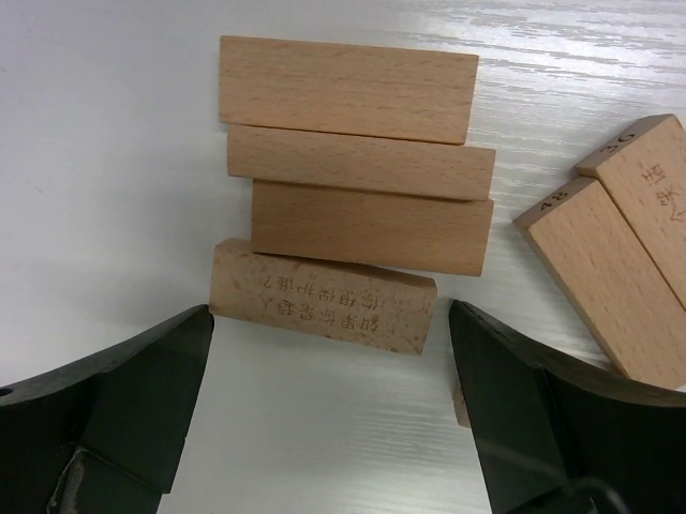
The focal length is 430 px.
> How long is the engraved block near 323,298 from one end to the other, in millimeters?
75 mm
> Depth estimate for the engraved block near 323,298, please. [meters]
0.142 m
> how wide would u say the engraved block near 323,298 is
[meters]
0.026 m
